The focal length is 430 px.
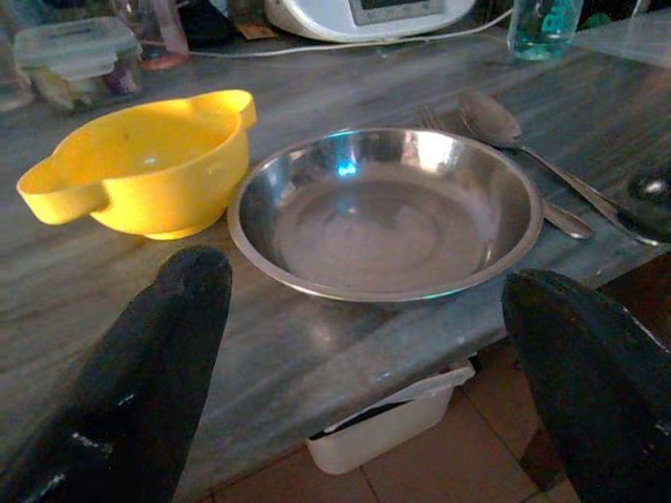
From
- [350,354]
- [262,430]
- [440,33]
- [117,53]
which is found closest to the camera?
[262,430]

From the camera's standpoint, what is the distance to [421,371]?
0.18 meters

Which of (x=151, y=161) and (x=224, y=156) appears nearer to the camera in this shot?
(x=224, y=156)

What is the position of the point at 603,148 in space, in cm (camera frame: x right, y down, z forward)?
(19.1, -7.2, 30.7)

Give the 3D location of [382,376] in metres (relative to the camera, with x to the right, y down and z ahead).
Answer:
(0.017, 0.054, 0.177)

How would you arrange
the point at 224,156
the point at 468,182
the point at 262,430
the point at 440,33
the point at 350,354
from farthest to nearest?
the point at 440,33, the point at 468,182, the point at 224,156, the point at 350,354, the point at 262,430

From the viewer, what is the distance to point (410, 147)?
0.28 meters

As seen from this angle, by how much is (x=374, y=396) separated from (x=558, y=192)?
183 mm

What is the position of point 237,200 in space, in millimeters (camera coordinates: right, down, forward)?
(-56, -25, 229)

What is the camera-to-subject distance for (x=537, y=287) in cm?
8.7

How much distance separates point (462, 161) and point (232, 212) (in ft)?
0.47

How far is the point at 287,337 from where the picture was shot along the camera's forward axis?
0.631 ft

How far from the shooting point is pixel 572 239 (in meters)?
0.23

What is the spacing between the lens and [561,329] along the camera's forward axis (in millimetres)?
78

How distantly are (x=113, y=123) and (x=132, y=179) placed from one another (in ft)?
0.29

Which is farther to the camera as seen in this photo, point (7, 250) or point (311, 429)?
point (7, 250)

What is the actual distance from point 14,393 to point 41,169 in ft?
0.37

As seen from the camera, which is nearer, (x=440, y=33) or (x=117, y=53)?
(x=117, y=53)

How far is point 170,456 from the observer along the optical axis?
0.227 feet

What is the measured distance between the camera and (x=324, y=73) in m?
0.48

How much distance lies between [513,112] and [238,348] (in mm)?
307

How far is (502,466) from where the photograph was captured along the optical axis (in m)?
0.81

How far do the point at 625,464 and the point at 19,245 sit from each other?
0.31m
